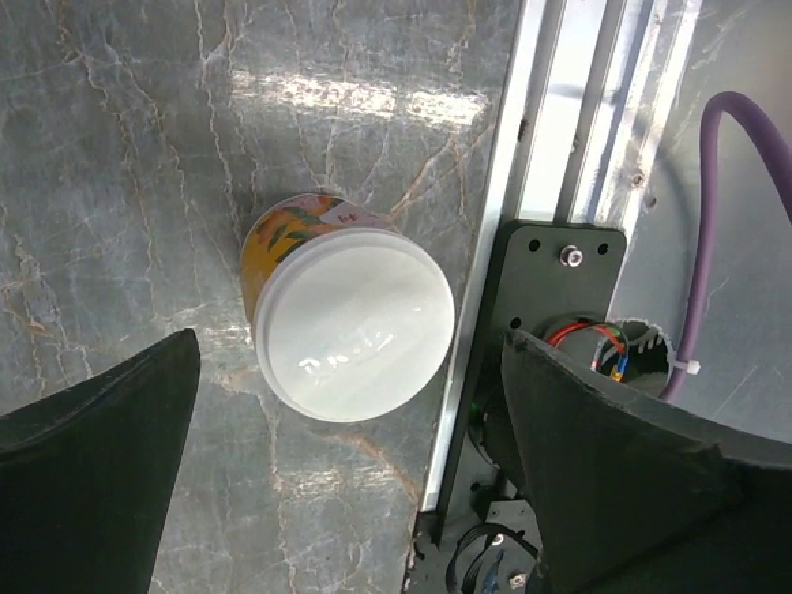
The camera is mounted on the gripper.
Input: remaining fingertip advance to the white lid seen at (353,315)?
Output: Estimated 1.6 cm.
